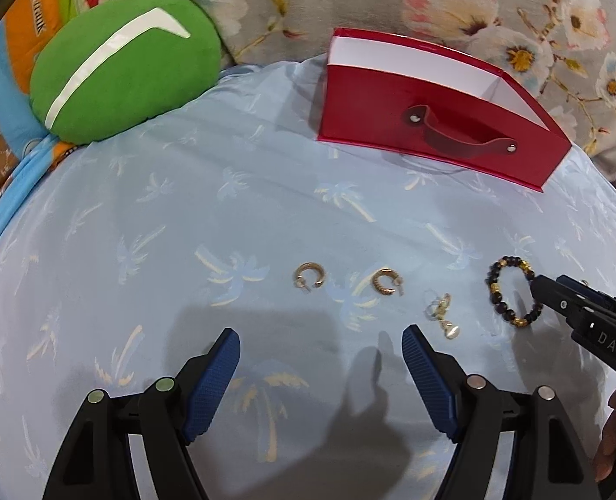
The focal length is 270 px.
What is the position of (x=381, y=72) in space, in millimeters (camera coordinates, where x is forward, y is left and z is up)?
(204, -67, 169)

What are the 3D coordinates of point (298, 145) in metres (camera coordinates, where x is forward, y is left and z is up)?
(0.268, 0.011, 0.111)

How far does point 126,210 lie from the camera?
7.75 inches

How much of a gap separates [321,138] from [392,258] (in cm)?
17.4

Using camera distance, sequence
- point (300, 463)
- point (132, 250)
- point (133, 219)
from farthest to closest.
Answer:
point (133, 219), point (132, 250), point (300, 463)

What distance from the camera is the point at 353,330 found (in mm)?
141

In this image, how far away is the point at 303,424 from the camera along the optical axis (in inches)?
4.25

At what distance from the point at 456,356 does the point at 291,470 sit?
111 millimetres

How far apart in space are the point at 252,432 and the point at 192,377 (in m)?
0.054

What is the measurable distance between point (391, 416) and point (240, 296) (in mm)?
107

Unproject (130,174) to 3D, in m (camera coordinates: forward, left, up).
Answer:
(0.232, 0.191, 0.082)

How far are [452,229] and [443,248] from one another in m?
0.028

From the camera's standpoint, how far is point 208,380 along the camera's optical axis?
7.9 centimetres

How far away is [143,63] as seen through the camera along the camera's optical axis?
0.276 meters

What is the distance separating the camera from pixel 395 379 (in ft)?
0.404

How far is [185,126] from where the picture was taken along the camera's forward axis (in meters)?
0.300

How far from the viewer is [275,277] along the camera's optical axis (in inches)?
6.39

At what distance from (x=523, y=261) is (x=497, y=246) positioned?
2.8cm

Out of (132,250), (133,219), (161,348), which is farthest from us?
(133,219)

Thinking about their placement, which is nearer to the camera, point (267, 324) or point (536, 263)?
point (267, 324)

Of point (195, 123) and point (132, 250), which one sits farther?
point (195, 123)

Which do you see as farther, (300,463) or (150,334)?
(150,334)

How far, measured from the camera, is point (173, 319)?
0.139 meters
